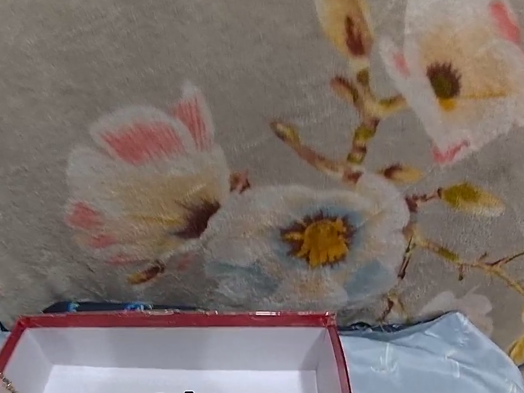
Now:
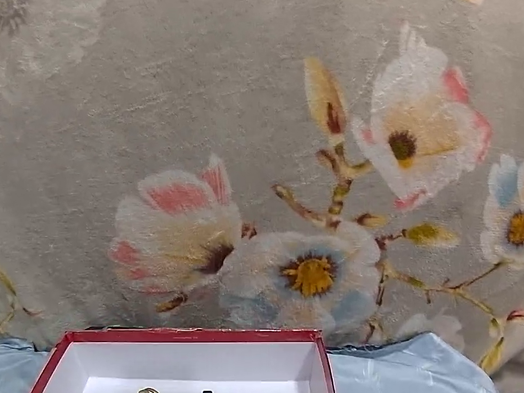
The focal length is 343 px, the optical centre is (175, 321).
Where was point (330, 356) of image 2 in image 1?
[343, 341]
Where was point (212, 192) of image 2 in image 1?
[188, 132]
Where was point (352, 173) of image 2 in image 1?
[380, 110]
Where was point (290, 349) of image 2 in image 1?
[295, 335]
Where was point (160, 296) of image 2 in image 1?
[131, 266]
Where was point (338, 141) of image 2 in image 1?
[361, 67]
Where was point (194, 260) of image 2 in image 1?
[170, 222]
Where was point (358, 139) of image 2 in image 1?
[389, 66]
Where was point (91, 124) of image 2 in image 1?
[26, 59]
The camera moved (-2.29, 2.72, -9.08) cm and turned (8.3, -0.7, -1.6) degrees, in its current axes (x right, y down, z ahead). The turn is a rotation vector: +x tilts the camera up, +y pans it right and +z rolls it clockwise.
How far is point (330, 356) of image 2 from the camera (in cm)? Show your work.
Same point in image 1: (343, 341)
Lens distortion: too large to triangulate
Depth ≈ 43.9 cm
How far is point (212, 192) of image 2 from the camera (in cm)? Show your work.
Same point in image 1: (188, 132)
Lens distortion: too large to triangulate
Depth ≈ 35.5 cm
